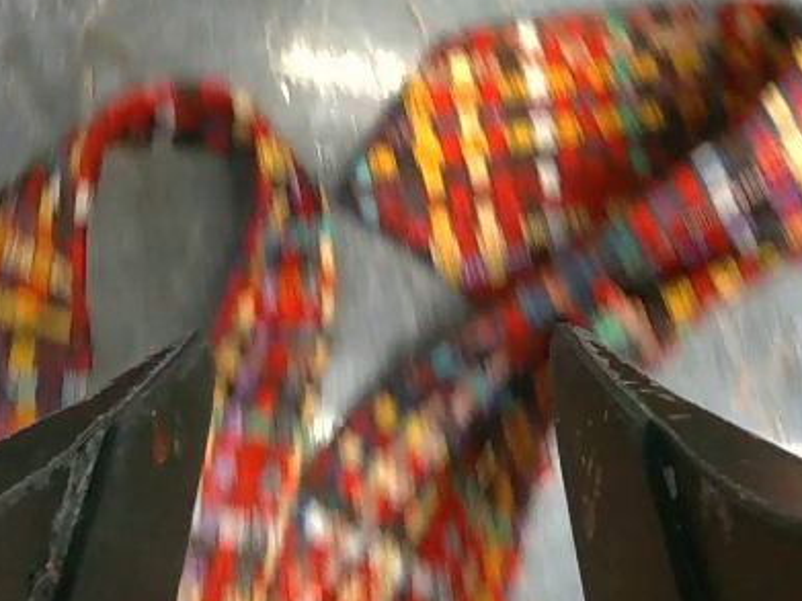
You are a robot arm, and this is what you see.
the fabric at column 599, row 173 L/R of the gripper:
right
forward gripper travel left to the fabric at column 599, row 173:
87 millimeters
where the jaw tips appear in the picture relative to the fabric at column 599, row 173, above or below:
below
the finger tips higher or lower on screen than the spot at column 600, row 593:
higher
